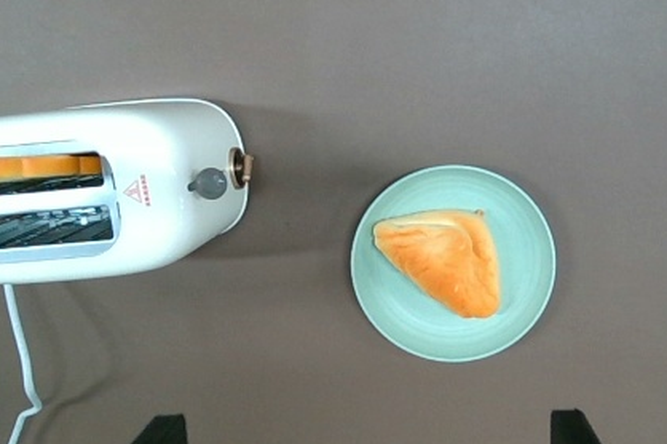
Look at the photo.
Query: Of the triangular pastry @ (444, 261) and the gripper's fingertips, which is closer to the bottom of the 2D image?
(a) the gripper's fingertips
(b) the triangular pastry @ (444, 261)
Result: (a) the gripper's fingertips
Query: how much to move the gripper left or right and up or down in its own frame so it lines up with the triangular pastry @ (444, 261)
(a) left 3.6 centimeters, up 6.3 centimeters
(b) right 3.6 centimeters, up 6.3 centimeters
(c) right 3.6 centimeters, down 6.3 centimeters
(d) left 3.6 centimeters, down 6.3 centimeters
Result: (c) right 3.6 centimeters, down 6.3 centimeters
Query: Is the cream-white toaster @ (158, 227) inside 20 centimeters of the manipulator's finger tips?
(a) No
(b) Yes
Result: (a) No
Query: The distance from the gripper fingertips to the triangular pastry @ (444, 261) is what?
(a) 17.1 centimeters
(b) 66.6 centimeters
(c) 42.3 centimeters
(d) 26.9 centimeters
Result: (c) 42.3 centimeters
